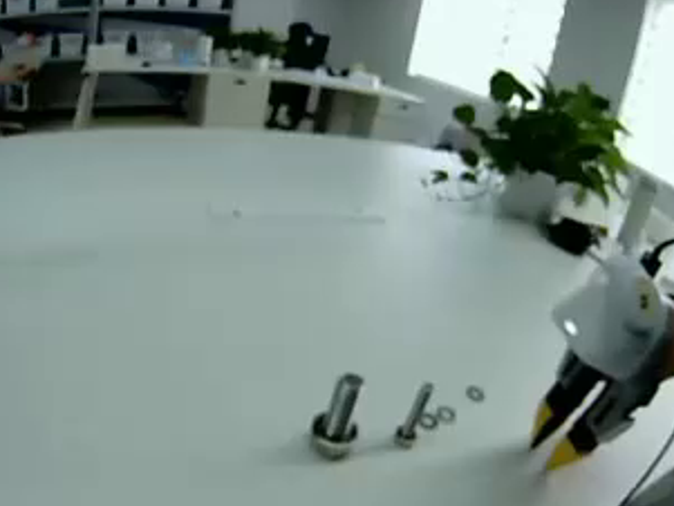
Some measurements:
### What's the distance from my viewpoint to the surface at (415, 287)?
Approximately 61.7 centimetres

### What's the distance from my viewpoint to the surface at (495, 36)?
Approximately 352.7 centimetres

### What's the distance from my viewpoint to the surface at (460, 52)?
Approximately 389.8 centimetres

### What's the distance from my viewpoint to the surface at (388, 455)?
Approximately 34.9 centimetres

